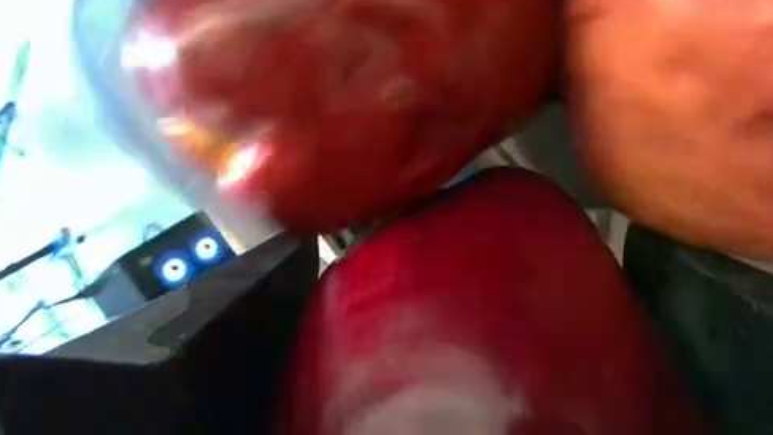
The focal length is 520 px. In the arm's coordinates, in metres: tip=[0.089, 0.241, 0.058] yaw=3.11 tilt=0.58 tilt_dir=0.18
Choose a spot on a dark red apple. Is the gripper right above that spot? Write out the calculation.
Dark red apple: at (478, 334)
Going straight down, the gripper lands at: (475, 244)
Error right in the picture ≈ 0.017 m
Error up in the picture ≈ 0.013 m, after correcting for the viewing angle (in raw pixels, the point is below the landing spot)
Picture right, in the arm's axes = (cos(yaw), sin(yaw)) = (cos(3.11), sin(3.11)) = (-1.000, 0.032)
Picture up, in the arm's axes = (-sin(yaw), cos(yaw)) = (-0.032, -1.000)
Move = error right × picture right + error up × picture up = 0.017 × (-1.000, 0.032) + 0.013 × (-0.032, -1.000) = (-0.017, -0.012) m
Target = tip + move = (0.089, 0.241) + (-0.017, -0.012) = (0.072, 0.229) m
Distance to move = √((-0.017)² + (-0.012)²) = 0.021 m
Lined up (within 0.02 m)? 0.021 ≥ 0.02, so no
